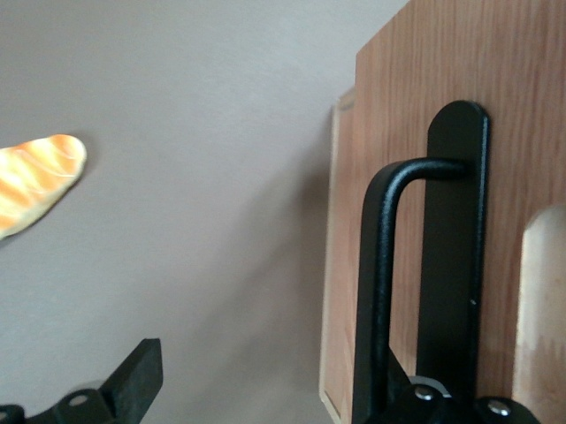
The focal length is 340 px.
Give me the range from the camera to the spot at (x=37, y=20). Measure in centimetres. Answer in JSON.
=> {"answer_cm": 30.9}
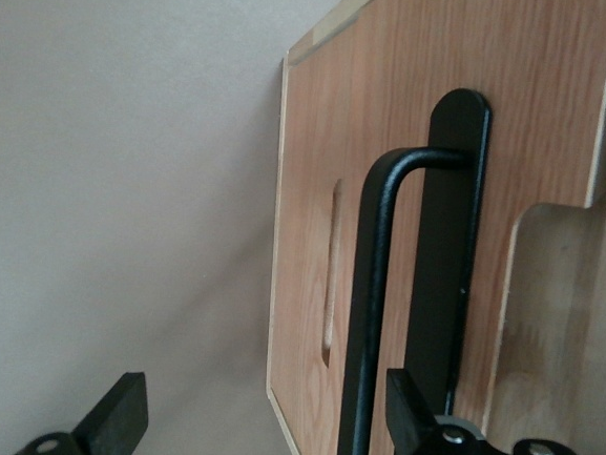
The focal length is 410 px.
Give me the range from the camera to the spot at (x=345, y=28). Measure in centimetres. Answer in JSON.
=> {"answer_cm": 24.1}
